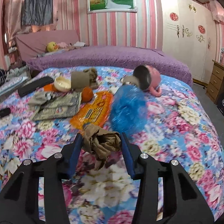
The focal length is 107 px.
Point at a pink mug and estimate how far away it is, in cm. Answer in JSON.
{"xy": [149, 80], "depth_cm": 26.4}
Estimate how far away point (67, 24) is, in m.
2.125
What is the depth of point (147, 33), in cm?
200.7
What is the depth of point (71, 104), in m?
0.237
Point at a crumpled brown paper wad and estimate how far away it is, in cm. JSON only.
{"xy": [101, 143], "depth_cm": 11.2}
